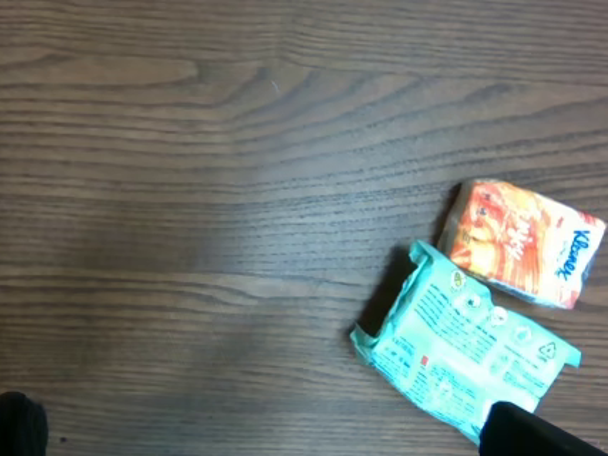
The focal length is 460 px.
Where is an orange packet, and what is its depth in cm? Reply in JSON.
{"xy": [519, 237], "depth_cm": 24.9}
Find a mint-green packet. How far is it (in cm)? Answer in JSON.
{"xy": [462, 354], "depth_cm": 25.0}
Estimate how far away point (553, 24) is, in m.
0.276
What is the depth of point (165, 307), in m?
0.265
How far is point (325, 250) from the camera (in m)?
0.270
